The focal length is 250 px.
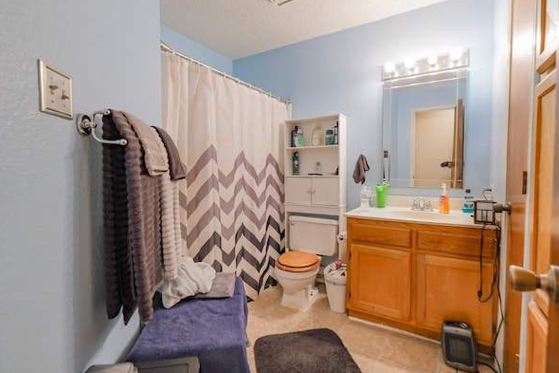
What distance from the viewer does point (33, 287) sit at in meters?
0.59

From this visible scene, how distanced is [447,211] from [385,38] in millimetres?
1609

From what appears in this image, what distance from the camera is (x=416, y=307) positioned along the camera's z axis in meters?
1.73

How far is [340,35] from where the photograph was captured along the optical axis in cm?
244

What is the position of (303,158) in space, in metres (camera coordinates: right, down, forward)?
(0.27, -0.30, 2.70)

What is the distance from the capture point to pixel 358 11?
2.14 metres

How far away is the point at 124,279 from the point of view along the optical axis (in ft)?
2.79

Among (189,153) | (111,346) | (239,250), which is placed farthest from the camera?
(239,250)

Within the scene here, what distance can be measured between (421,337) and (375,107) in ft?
6.22

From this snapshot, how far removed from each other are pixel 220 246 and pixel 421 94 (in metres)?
2.15

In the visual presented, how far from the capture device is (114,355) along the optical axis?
970 millimetres

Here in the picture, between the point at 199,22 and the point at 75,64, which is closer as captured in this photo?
the point at 75,64

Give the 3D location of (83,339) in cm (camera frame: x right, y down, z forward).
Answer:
(-59, 46, 78)

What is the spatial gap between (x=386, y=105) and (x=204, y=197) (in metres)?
1.80

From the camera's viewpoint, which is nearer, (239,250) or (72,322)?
(72,322)

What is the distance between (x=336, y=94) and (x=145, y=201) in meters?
2.18

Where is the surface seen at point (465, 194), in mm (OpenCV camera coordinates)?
(1500, 60, 1972)

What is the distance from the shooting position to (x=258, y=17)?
2239mm

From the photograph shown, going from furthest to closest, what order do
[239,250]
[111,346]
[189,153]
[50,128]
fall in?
[239,250]
[189,153]
[111,346]
[50,128]

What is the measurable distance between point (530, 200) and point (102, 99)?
161 centimetres

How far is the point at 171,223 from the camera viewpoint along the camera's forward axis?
3.58 feet

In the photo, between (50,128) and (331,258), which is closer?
(50,128)

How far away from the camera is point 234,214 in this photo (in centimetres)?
224
